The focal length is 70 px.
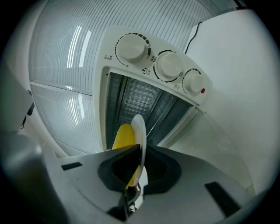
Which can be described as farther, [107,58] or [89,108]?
[89,108]

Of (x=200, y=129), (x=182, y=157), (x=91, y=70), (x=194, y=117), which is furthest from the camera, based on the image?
(x=91, y=70)

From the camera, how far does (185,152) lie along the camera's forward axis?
164mm

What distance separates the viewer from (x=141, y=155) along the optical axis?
9.6 cm

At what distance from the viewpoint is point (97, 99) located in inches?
4.33

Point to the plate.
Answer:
[139, 129]

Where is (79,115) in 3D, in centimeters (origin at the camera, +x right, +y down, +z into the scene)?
(-51.7, 3.3, 43.7)

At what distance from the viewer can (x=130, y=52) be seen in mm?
66

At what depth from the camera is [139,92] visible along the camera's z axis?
0.351 metres

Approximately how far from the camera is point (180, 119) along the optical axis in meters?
0.192

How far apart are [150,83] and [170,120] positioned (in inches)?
6.99

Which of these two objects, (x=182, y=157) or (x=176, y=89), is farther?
(x=176, y=89)

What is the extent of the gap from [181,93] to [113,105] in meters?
0.172

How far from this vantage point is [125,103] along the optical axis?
1.235ft

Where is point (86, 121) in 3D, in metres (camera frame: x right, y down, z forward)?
(-0.481, 0.088, 0.478)

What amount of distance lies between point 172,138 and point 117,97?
237 mm

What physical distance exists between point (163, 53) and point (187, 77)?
0.059 meters

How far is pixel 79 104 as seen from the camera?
1.274 feet

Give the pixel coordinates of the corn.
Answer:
[123,137]
